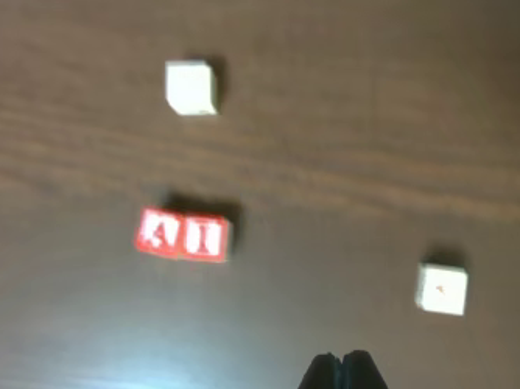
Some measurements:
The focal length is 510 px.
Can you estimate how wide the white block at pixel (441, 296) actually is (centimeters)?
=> 3.5 cm
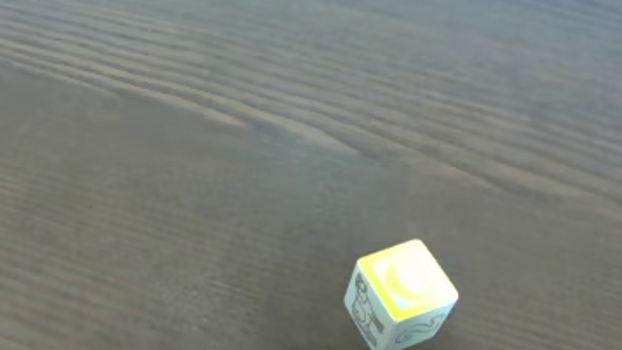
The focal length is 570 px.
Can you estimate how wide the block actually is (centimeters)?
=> 3.9 cm
